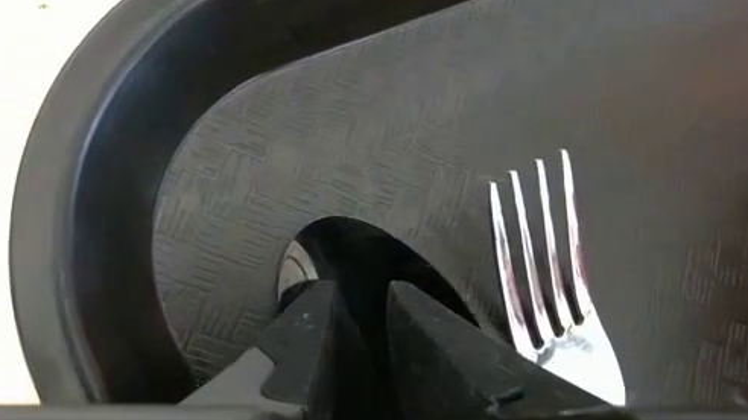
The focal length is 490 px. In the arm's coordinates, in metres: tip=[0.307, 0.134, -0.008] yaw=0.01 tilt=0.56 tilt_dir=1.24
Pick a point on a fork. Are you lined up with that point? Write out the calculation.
Fork: pixel (555, 277)
Where the gripper would land: (354, 313)
Offset right in the picture ≈ 0.052 m
Offset up in the picture ≈ 0.009 m
Picture right, in the arm's axes = (cos(yaw), sin(yaw)) = (cos(0.01), sin(0.01)) = (1.000, 0.010)
Picture up, in the arm's axes = (-sin(yaw), cos(yaw)) = (-0.010, 1.000)
Move = offset right × picture right + offset up × picture up = 0.052 × (1.000, 0.010) + 0.009 × (-0.010, 1.000) = (0.052, 0.010) m
Goal = tip + move = (0.307, 0.134) + (0.052, 0.010) = (0.359, 0.144) m
Distance to move = √(0.052² + 0.010²) = 0.053 m
Lined up (within 0.02 m)? 0.053 ≥ 0.02, so no
